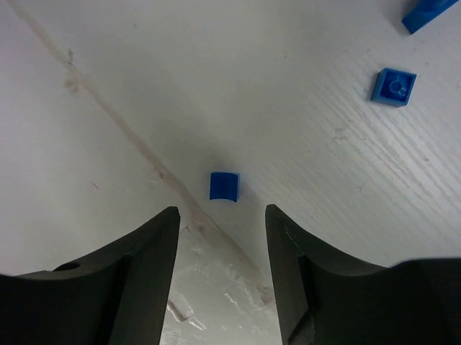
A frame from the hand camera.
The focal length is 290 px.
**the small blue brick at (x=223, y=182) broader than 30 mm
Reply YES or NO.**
NO

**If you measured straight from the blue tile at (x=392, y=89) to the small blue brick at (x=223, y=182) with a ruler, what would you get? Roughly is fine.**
102 mm

